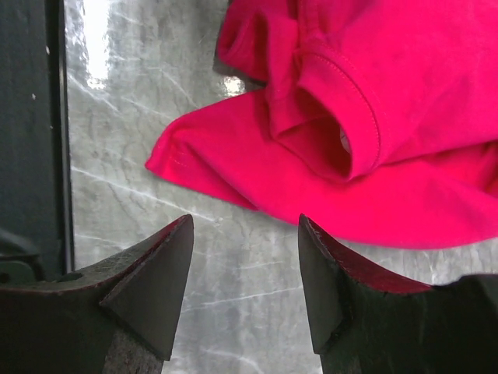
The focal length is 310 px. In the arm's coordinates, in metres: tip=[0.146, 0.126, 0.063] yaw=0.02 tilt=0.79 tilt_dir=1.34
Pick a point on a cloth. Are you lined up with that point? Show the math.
Cloth: at (393, 75)
Where the gripper would land if lowered straight down: (226, 203)
Error right in the image ≈ 0.084 m
Error up in the image ≈ 0.076 m
Image right, in the arm's axes = (cos(yaw), sin(yaw)) = (cos(0.02), sin(0.02)) = (1.000, 0.020)
Image up, in the arm's axes = (-sin(yaw), cos(yaw)) = (-0.020, 1.000)
Move = error right · image right + error up · image up = 0.084 · (1.000, 0.020) + 0.076 · (-0.020, 1.000) = (0.082, 0.078) m
Goal = tip + move = (0.146, 0.126) + (0.082, 0.078) = (0.228, 0.204) m
Distance to move = √(0.082² + 0.078²) = 0.113 m
Lined up (within 0.02 m)? 0.113 ≥ 0.02, so no
